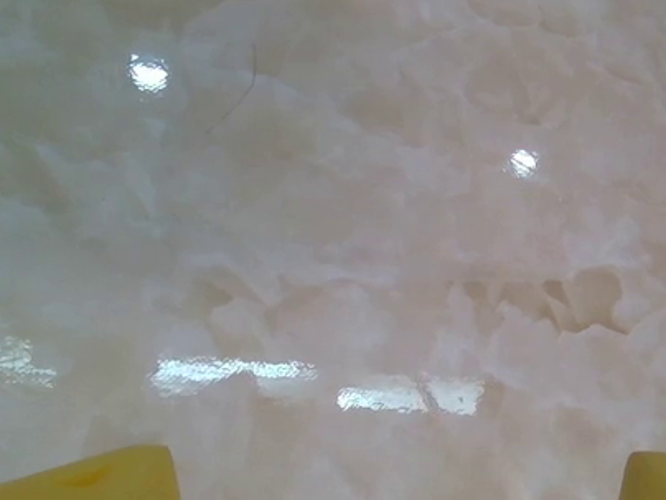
Prompt: How far does the camera sit from the surface at (632, 218) in centimeters? No need to be exact. Tell me briefly.
Response: The z-distance from the camera to the surface at (632, 218) is 27 centimetres.

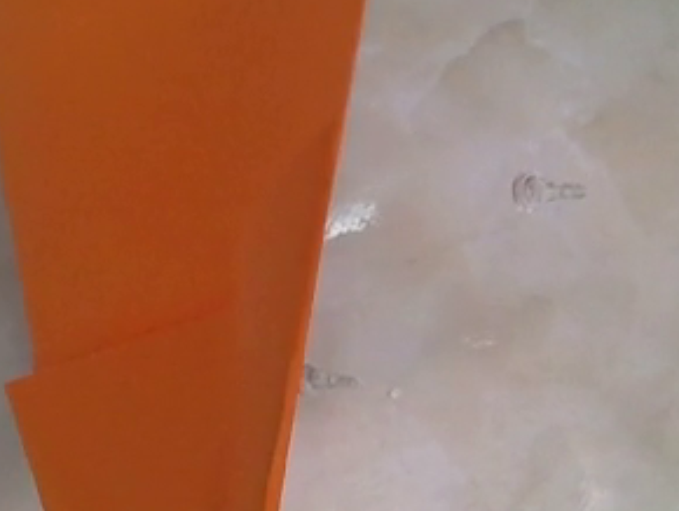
Prompt: How far does the camera sit from the surface at (532, 247) in centimeters? No need to be exact. Tell me briefly.
Response: The z-distance from the camera to the surface at (532, 247) is 17 centimetres.

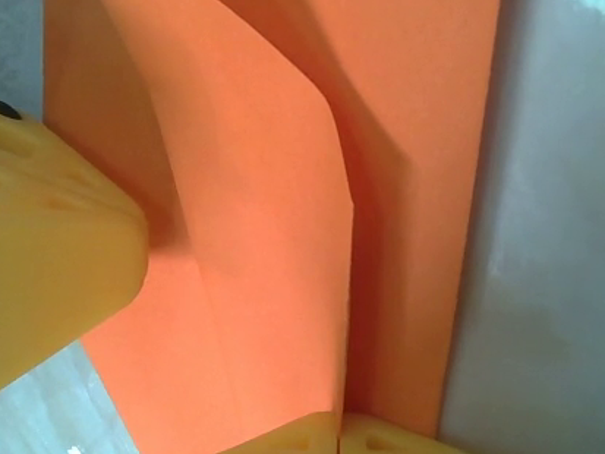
Prompt: How far does the camera sit from the surface at (191, 13) in centimeters? No need to be exact. Tell me briefly.
Response: The z-distance from the camera to the surface at (191, 13) is 9 centimetres.

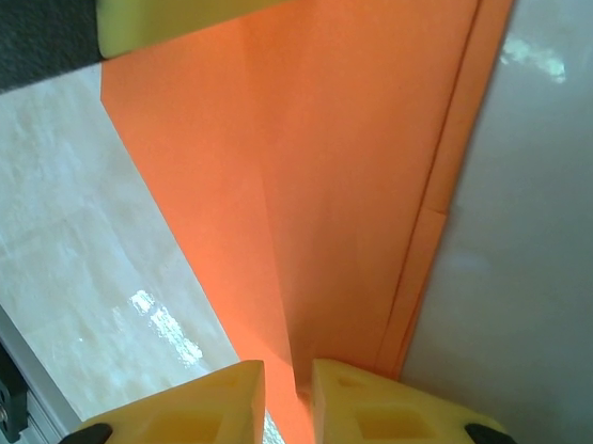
Prompt: How far does the camera sit from the surface at (403, 354) in centimeters? No need to be exact. Tell me briefly.
Response: The z-distance from the camera to the surface at (403, 354) is 8 centimetres.

